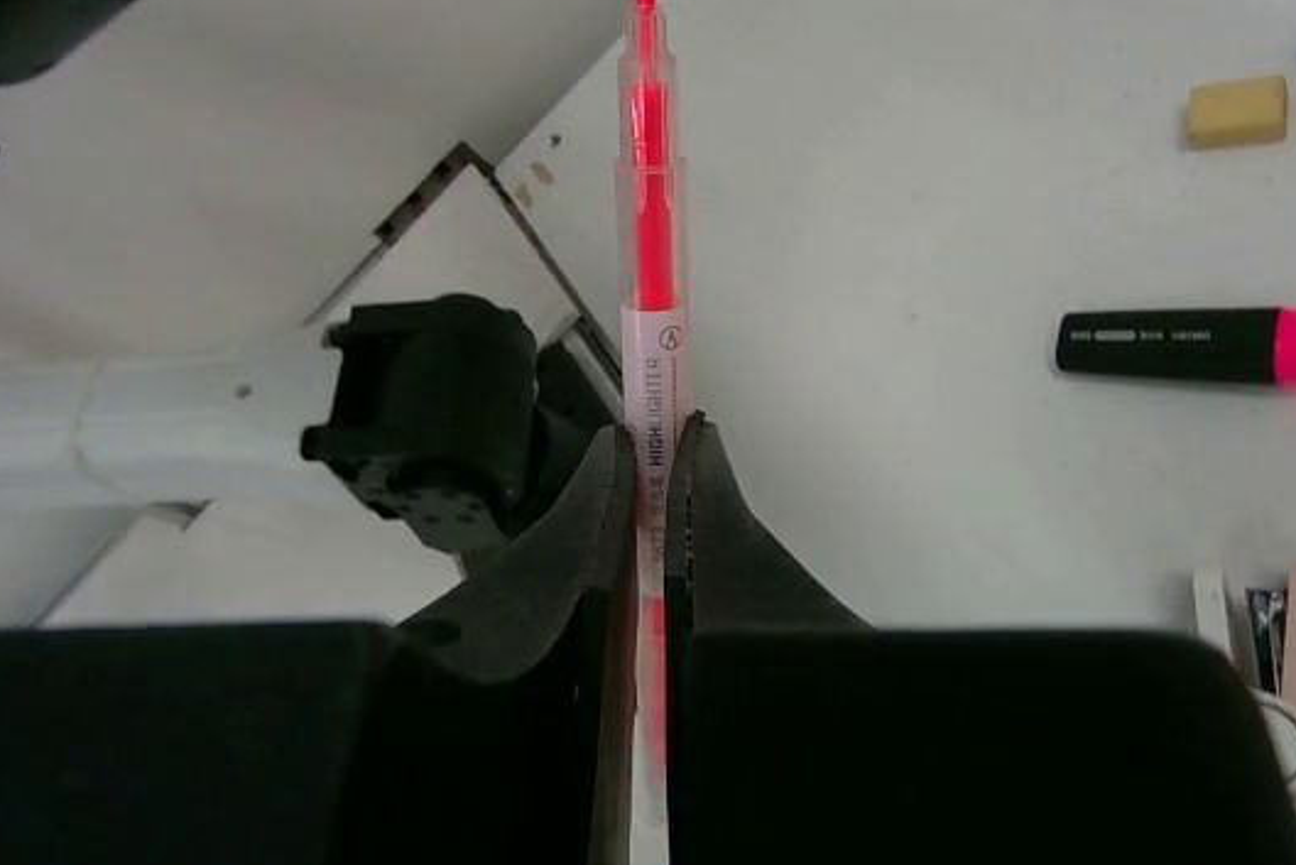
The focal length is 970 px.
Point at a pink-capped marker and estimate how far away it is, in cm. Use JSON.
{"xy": [1275, 349], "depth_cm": 31.0}
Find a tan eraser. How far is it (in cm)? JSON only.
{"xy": [1231, 111], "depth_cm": 36.0}
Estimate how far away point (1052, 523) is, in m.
0.341
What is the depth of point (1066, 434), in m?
0.352
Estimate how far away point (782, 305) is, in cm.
45.8
